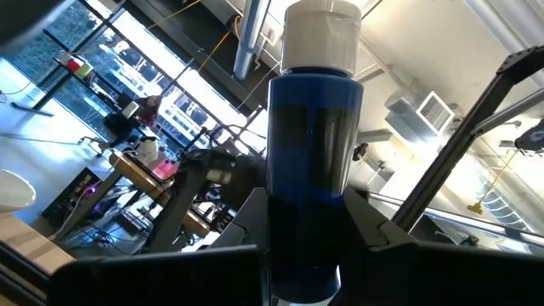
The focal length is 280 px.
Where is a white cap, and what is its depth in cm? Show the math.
Pixel: (321, 20)
Edges: (283, 35), (358, 38)
Size in pixels = sqrt((358 - 283)^2 + (38 - 35)^2) = 75 px
True size ≈ 2.4 cm
Distance = focal length * true size / size in pixels = 280 * 2.4 / 75 = 9.0 cm
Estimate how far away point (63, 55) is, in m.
3.403
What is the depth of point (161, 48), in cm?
382.7
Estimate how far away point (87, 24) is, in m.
3.586
